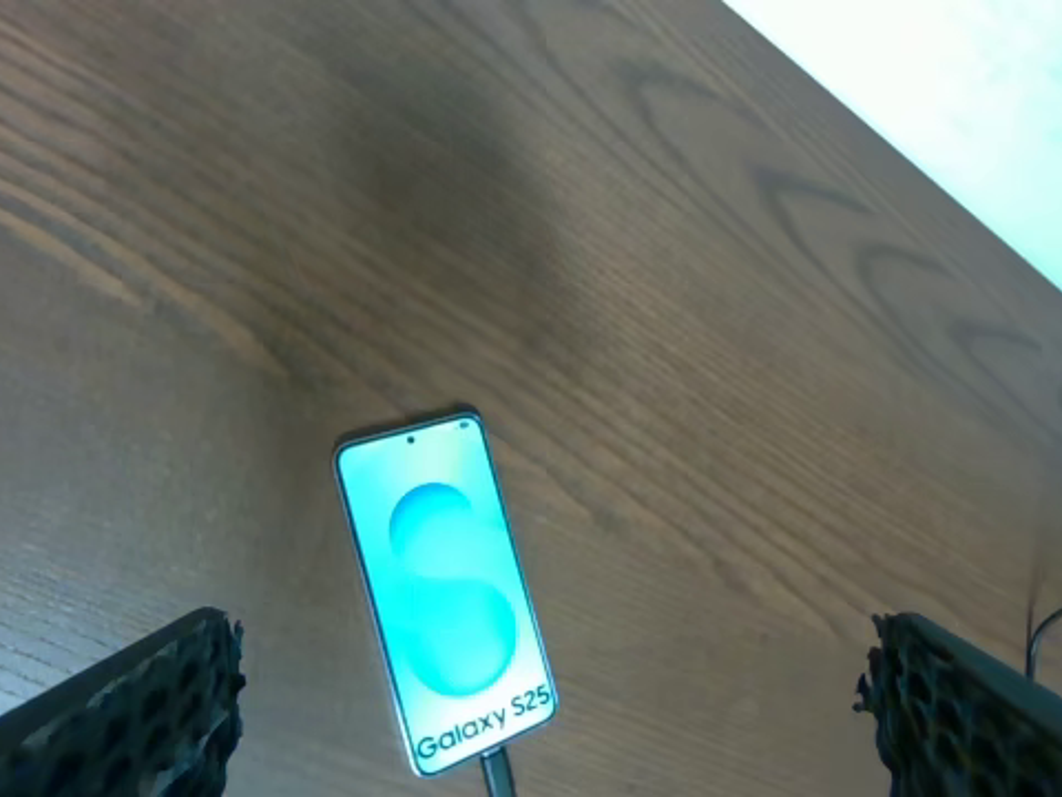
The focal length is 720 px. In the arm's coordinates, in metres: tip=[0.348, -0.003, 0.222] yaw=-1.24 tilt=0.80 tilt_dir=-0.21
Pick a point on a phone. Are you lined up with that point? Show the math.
Phone: at (445, 585)
Where the gripper would land if lowered straight down: (285, 583)
Error right in the image ≈ 0.066 m
Error up in the image ≈ -0.001 m
Image right, in the arm's axes = (cos(yaw), sin(yaw)) = (cos(-1.24), sin(-1.24)) = (0.325, -0.946)
Image up, in the arm's axes = (-sin(yaw), cos(yaw)) = (0.946, 0.325)
Move = error right × image right + error up × image up = 0.066 × (0.325, -0.946) + (-0.001) × (0.946, 0.325) = (0.021, -0.063) m
Goal = tip + move = (0.348, -0.003) + (0.021, -0.063) = (0.369, -0.066) m
Distance to move = √(0.021² + (-0.063)²) = 0.066 m
Lined up (within 0.02 m)? 0.066 ≥ 0.02, so no
